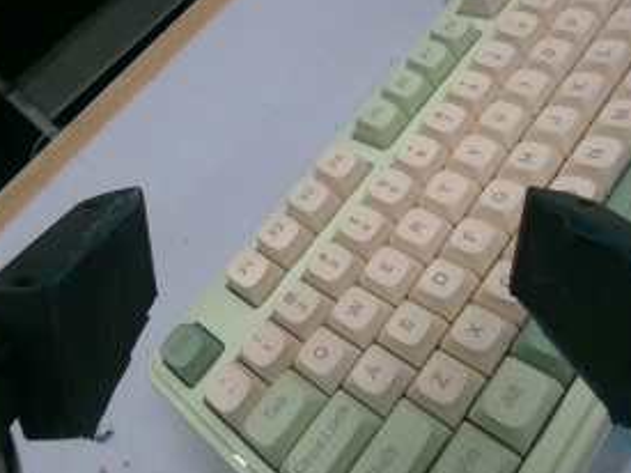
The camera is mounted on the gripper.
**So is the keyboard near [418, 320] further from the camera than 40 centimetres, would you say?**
no

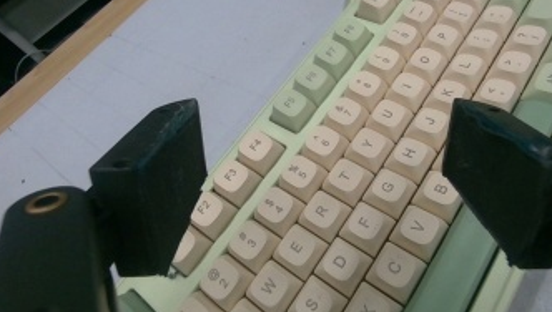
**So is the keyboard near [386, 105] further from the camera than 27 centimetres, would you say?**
no

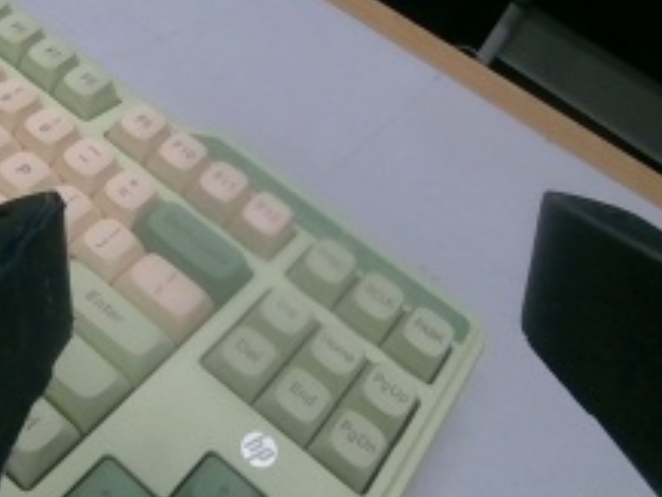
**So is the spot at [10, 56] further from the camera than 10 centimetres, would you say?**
yes

